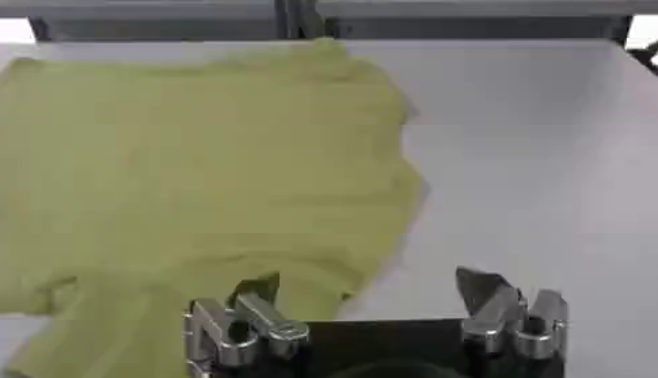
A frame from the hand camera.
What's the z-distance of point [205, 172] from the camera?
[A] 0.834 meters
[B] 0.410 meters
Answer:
B
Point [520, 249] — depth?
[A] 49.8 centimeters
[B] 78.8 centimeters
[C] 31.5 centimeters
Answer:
C
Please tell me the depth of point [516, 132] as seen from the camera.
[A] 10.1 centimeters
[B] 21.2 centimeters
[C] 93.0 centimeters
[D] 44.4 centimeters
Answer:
D
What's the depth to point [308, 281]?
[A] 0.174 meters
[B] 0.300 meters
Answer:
B
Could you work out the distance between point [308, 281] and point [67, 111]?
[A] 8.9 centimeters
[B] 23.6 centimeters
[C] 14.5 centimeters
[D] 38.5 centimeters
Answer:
D
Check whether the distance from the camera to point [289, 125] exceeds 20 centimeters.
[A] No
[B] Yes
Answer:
B
